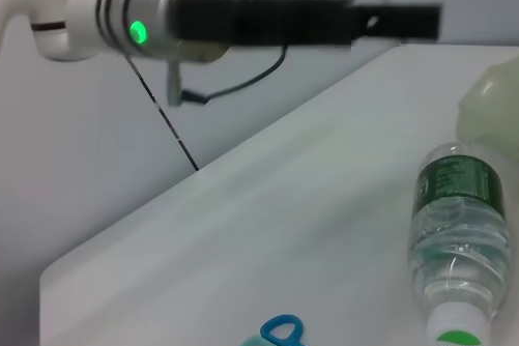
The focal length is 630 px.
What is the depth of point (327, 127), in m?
0.765
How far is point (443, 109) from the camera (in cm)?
65.3
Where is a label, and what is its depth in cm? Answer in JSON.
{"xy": [452, 175], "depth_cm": 40.5}
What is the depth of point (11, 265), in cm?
79.3
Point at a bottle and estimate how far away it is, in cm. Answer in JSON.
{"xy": [458, 256], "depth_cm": 34.5}
